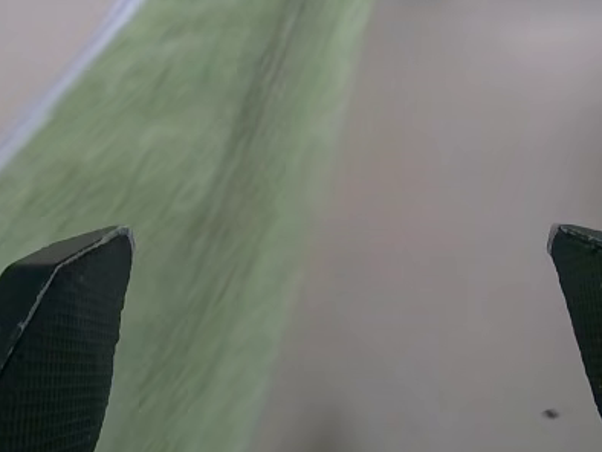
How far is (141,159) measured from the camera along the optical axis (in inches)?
7.29

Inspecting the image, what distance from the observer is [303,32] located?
0.223 m

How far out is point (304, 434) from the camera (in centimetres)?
13.4

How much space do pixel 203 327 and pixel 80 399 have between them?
68mm

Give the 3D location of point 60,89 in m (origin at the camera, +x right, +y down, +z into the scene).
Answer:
(-0.086, -0.049, 0.211)

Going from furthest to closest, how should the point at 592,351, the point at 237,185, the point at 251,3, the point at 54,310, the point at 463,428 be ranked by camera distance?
1. the point at 251,3
2. the point at 237,185
3. the point at 463,428
4. the point at 592,351
5. the point at 54,310

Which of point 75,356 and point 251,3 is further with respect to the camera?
point 251,3

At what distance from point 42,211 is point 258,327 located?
0.077 metres

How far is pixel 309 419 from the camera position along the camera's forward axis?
13.6 cm

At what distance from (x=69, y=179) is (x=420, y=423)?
0.400ft

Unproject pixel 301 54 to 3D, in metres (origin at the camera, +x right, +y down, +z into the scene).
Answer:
(0.000, -0.062, 0.215)

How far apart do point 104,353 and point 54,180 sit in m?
0.109

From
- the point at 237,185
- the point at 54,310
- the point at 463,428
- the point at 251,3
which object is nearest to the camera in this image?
the point at 54,310

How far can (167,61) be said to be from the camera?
0.711 ft

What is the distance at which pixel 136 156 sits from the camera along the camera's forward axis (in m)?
0.186

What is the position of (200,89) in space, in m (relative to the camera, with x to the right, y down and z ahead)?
(-0.035, -0.048, 0.207)

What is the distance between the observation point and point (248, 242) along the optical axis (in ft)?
0.533

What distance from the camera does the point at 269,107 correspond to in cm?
19.9

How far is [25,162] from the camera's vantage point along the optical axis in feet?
0.611

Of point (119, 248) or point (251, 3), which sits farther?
point (251, 3)

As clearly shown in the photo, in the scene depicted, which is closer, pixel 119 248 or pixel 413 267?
pixel 119 248

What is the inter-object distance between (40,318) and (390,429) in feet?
0.298

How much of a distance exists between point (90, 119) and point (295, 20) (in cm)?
8.7
